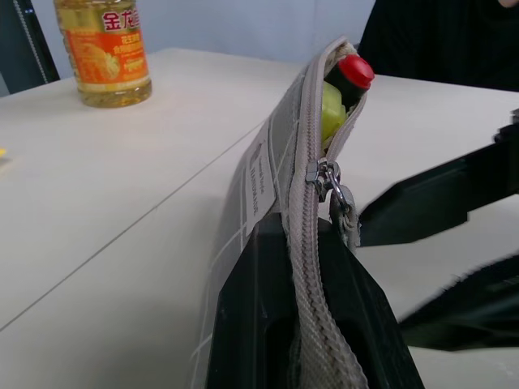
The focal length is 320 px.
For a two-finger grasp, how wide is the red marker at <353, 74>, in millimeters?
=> 16
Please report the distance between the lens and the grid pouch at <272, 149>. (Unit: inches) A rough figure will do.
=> 5
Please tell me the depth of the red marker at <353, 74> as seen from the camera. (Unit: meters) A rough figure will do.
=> 0.13
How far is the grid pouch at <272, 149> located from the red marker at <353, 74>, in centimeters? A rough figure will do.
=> 5
